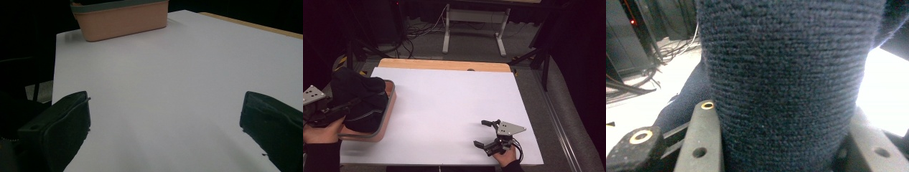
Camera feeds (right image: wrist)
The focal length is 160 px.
Does the ribbed fabric at pixel (x=784, y=82) sit beyond the 7.8cm mark from the camera? (yes/no) No
Does the surface at (x=849, y=61) sit beyond the 13cm mark from the camera? (yes/no) No
Does the surface at (x=881, y=108) sit beyond the 80cm mark from the camera? (yes/no) No
Does the surface at (x=861, y=127) sit beyond the 4cm mark from the camera? (yes/no) Yes
Does the surface at (x=816, y=149) sit beyond the 10cm mark from the camera? (yes/no) No
Does the surface at (x=837, y=133) sit beyond the 3cm mark from the camera? (yes/no) Yes
Depth estimate for the surface at (x=776, y=91), please. Answer in cm. 5.5cm
